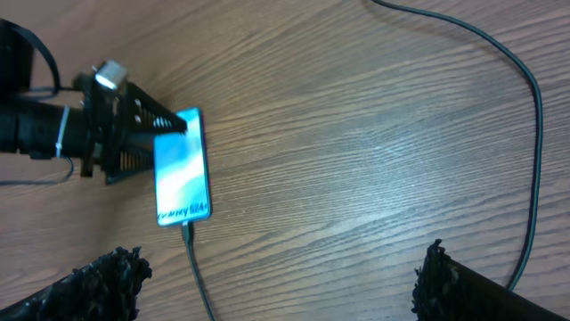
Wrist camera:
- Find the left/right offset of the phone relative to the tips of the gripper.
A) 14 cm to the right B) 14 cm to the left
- B)
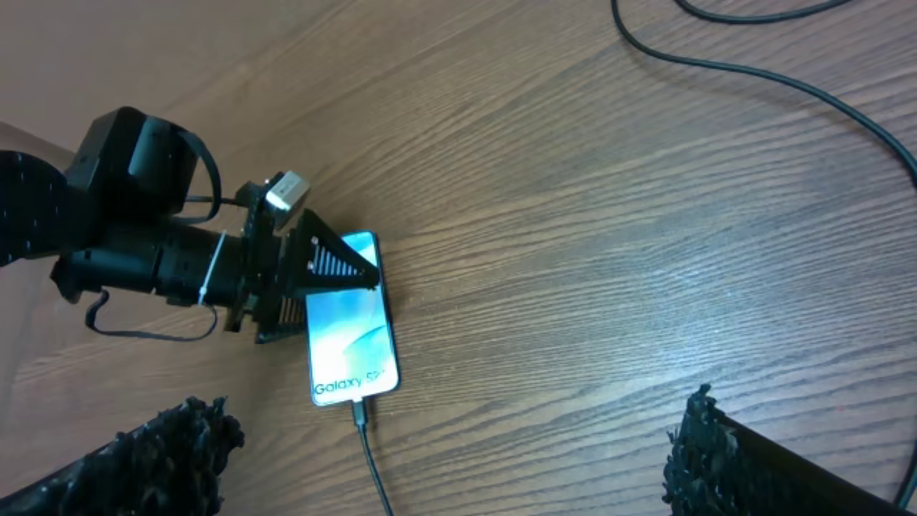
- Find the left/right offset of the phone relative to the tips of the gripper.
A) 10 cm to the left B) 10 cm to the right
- A)
